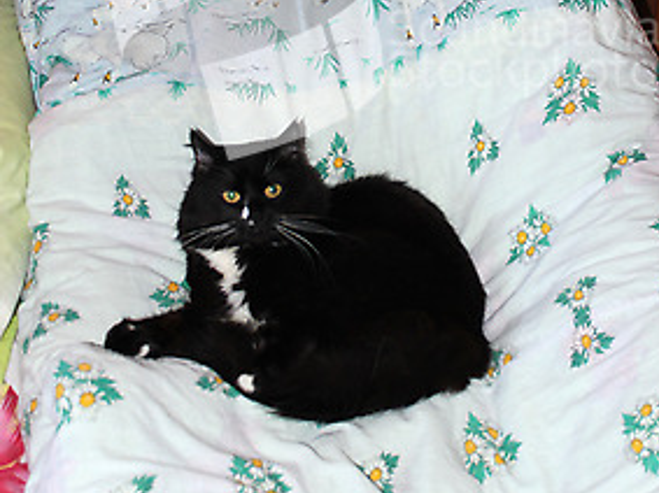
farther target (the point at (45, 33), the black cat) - The point at (45, 33).
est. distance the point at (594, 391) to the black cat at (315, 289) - 0.3 metres.
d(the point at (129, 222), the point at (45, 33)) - 0.3 metres.
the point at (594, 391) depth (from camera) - 1.6 metres.
